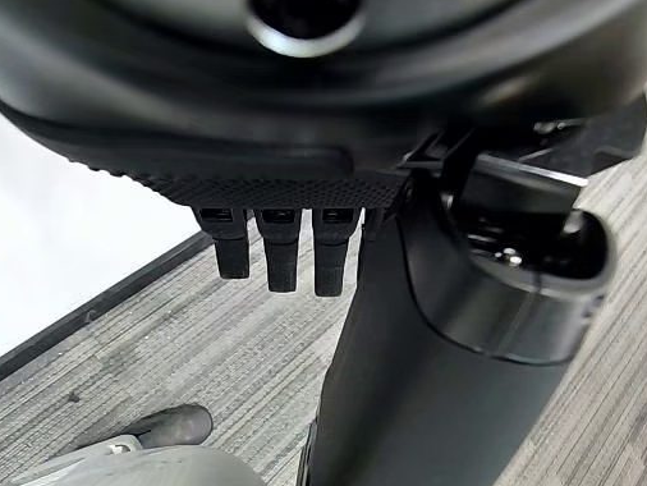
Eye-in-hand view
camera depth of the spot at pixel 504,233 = 6.3 cm.
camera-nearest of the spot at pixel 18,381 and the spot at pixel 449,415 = The spot at pixel 449,415.
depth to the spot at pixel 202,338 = 58.8 cm.
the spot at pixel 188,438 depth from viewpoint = 53.0 cm.
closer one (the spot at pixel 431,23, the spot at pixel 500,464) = The spot at pixel 431,23.
